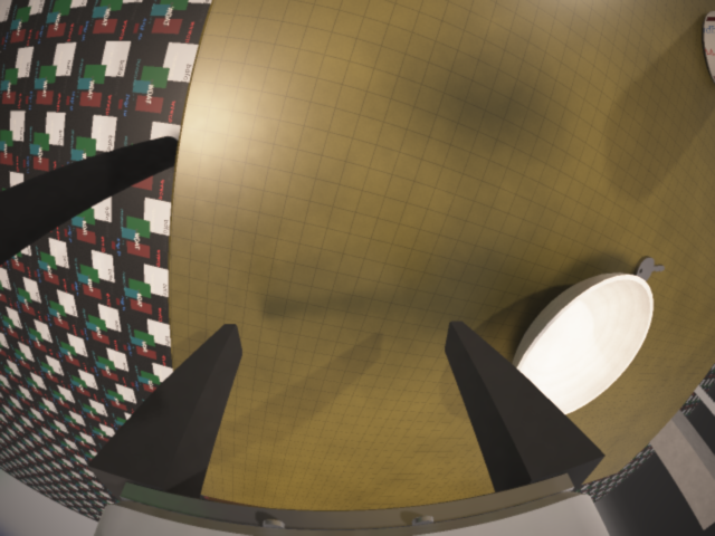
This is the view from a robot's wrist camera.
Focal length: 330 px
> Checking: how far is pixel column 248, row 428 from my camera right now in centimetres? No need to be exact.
21
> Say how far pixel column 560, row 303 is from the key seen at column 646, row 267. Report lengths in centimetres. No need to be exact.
11
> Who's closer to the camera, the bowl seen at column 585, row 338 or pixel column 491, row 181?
pixel column 491, row 181
